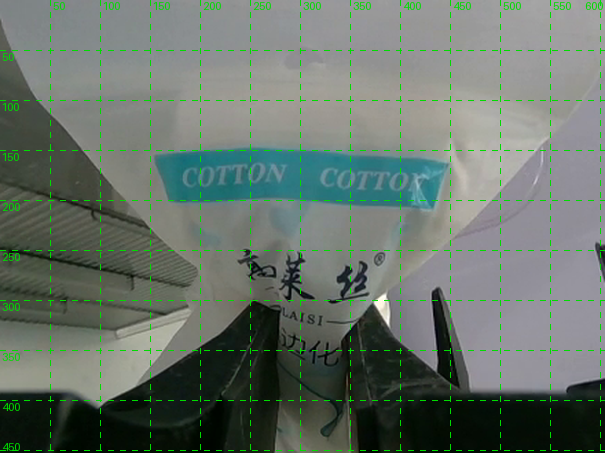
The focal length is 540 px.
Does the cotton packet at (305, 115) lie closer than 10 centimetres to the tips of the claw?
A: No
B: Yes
B
